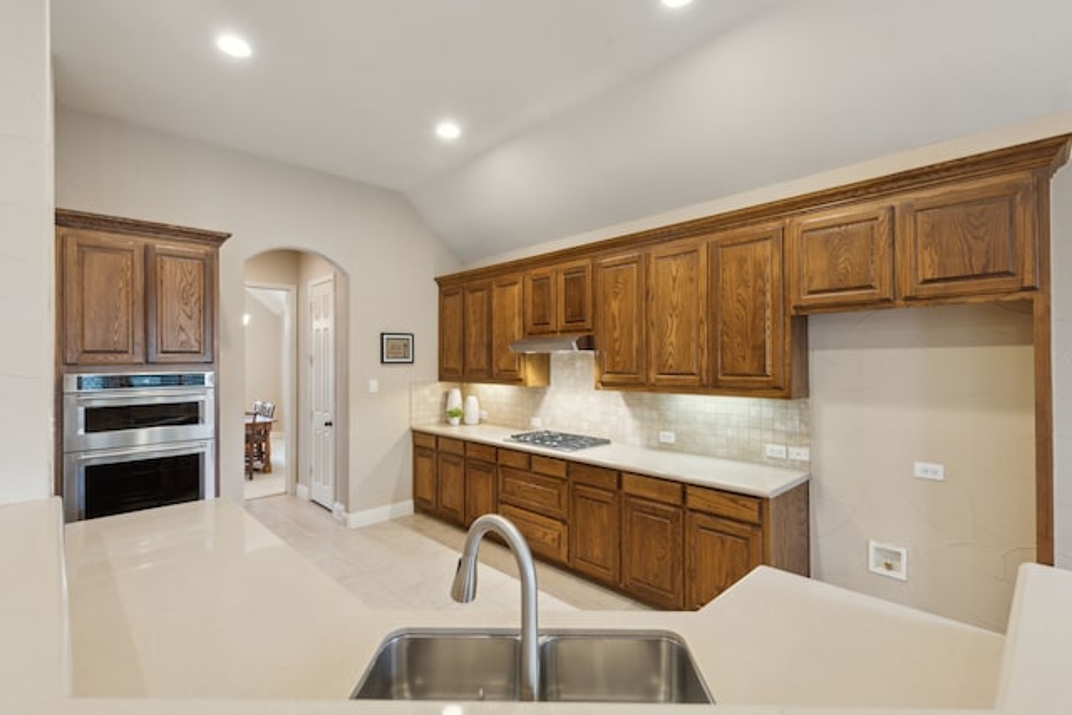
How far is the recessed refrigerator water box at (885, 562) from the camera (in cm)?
273.8
